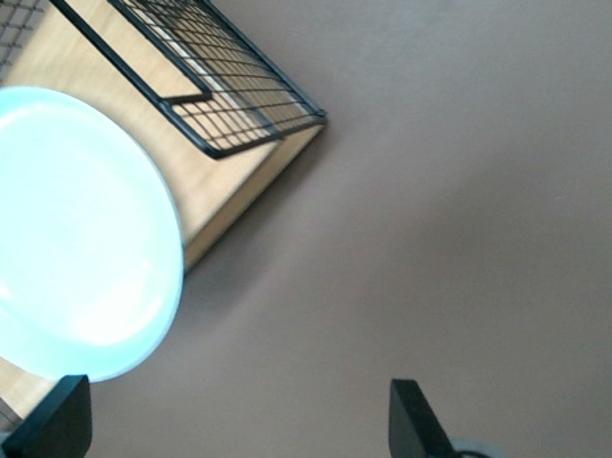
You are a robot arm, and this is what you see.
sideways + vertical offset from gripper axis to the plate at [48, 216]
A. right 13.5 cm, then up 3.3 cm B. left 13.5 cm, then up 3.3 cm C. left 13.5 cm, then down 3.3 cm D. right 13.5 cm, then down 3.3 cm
B

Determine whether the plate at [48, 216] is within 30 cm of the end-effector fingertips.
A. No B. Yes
B

